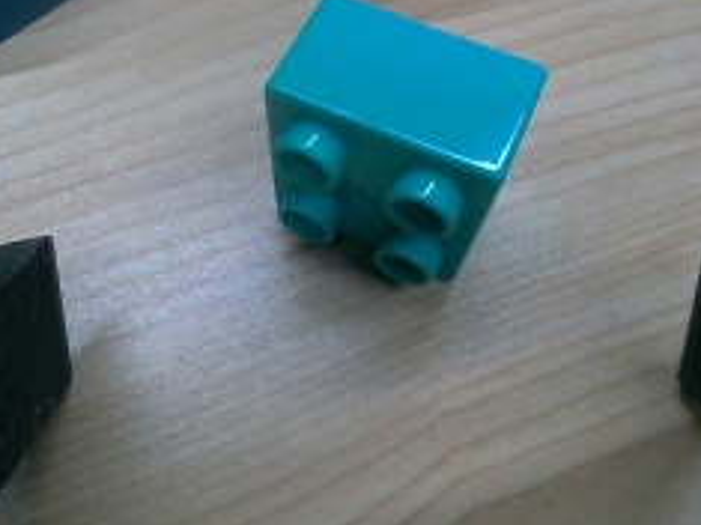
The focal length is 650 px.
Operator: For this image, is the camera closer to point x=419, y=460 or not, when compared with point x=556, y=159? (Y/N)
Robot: Y
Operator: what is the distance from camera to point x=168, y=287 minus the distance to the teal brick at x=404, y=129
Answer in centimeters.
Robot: 2.4 centimeters
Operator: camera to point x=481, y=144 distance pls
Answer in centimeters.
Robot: 7.9 centimeters
